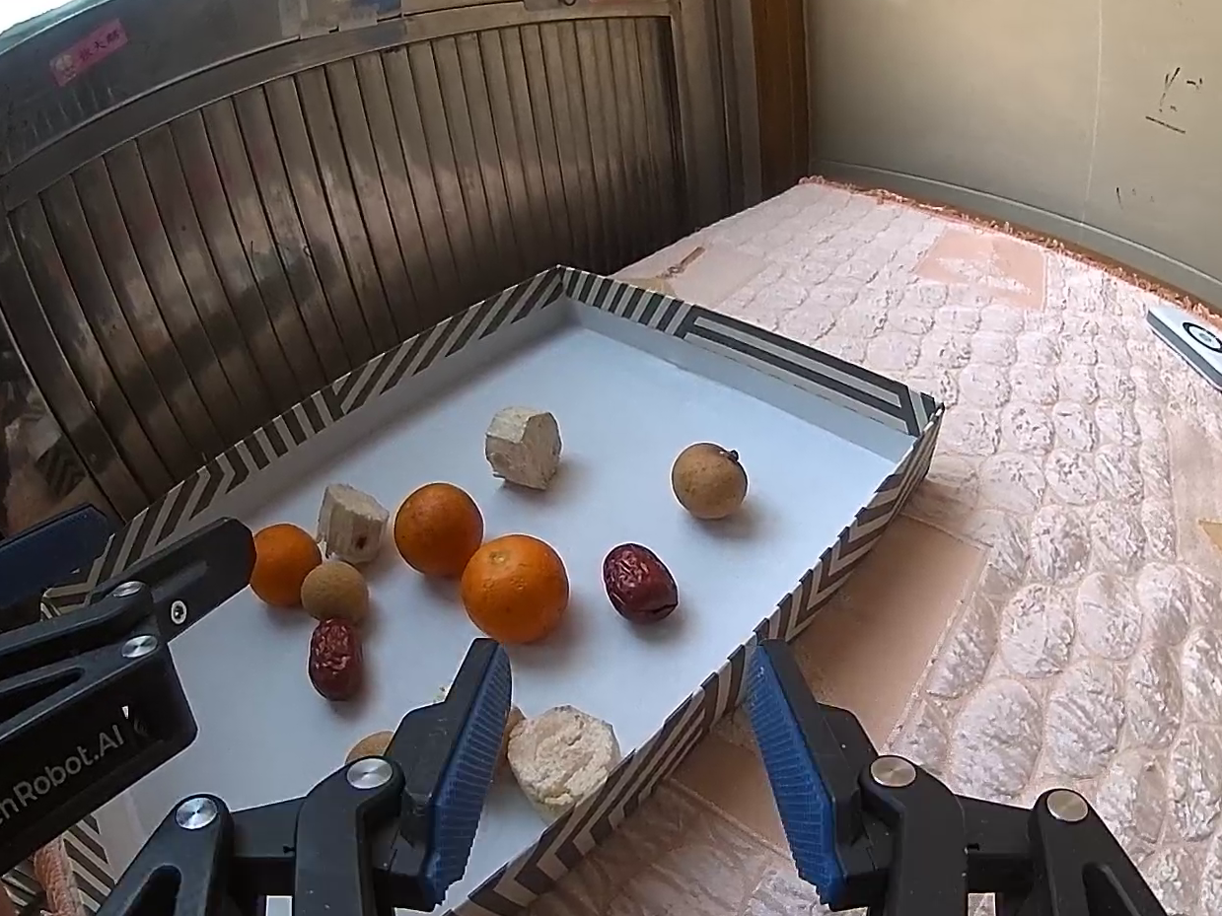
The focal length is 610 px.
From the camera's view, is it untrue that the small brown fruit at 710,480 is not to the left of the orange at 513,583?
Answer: no
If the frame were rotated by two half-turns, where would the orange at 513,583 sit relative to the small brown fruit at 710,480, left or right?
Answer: left
